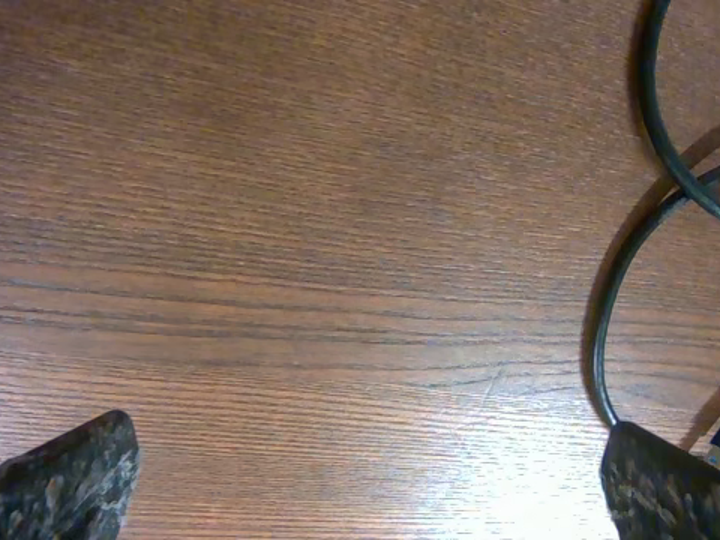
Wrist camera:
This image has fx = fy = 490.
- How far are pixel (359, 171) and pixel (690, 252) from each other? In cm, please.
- ~14.2 cm
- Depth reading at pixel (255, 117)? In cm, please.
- ~15.6 cm
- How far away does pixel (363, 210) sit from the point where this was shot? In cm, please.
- ~16.7 cm
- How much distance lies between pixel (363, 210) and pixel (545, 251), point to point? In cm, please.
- ~7.2 cm
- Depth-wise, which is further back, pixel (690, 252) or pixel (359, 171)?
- Pixel (690, 252)
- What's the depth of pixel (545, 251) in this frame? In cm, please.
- ~18.2 cm
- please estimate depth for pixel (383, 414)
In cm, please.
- ~18.1 cm
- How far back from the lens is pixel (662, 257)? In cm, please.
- ~19.2 cm
